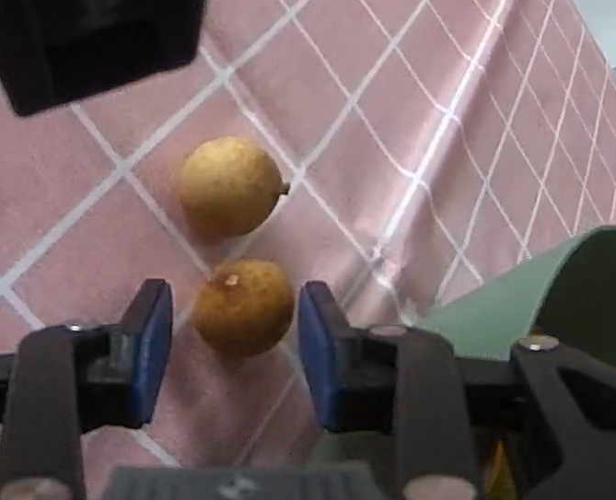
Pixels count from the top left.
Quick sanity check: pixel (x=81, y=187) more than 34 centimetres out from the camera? No.
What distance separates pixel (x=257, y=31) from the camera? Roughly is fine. 22 centimetres or so.
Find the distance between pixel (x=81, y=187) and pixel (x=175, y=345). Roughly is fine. I get 5 centimetres.
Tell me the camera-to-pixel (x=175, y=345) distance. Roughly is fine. I'd estimate 18 centimetres.
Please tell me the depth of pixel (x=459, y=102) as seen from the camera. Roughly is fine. Somewhere near 30 centimetres.
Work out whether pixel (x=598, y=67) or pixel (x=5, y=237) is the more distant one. Pixel (x=598, y=67) is the more distant one.
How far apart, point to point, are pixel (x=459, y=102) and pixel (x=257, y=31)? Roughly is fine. Somewhere around 12 centimetres.
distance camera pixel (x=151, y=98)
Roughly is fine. Estimated at 19 centimetres.
